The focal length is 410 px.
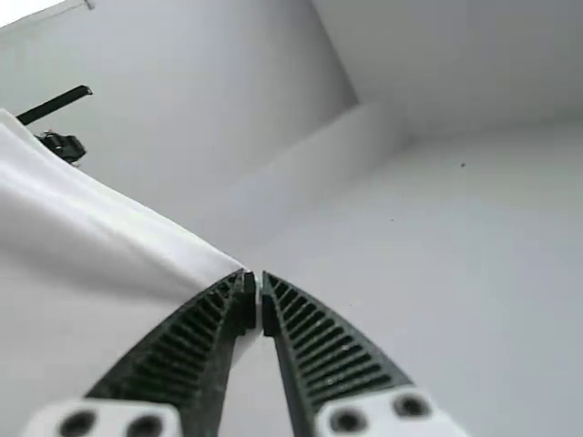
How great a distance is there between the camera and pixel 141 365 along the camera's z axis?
8.6 centimetres

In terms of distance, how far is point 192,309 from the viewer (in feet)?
0.357

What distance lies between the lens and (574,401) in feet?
0.910

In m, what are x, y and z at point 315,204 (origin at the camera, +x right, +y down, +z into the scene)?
(0.070, -0.019, 0.988)

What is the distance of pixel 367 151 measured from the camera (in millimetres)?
1022

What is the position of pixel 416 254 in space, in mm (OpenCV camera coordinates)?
(174, 56, 552)

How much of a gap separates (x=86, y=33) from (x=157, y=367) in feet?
3.172

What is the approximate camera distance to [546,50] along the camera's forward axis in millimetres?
627

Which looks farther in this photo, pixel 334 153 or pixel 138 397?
pixel 334 153

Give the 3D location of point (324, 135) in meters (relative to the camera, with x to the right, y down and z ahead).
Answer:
(0.092, -0.186, 0.993)

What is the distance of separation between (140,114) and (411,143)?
2.104 feet

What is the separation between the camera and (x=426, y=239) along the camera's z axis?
1.881ft

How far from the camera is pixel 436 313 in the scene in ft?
1.410

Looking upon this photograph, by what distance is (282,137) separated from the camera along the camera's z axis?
3.385ft

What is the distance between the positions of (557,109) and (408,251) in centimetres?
36.3

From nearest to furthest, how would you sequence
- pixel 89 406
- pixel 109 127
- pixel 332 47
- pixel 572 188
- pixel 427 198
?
pixel 89 406, pixel 572 188, pixel 427 198, pixel 109 127, pixel 332 47

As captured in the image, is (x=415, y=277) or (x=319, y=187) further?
(x=319, y=187)

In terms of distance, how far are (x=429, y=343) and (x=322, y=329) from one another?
33.6 cm

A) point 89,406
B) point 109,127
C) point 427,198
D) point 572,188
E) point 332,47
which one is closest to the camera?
point 89,406

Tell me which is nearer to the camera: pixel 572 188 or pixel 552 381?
pixel 552 381

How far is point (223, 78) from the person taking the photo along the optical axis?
0.968 meters

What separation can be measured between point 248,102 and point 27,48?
0.466 meters

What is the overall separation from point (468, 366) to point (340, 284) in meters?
0.252
